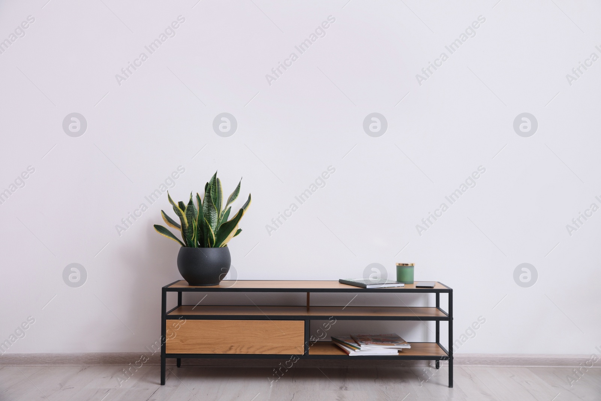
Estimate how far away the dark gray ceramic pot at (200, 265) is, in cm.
191.0
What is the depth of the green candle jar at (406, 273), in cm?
200.2
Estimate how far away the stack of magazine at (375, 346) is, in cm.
191.6
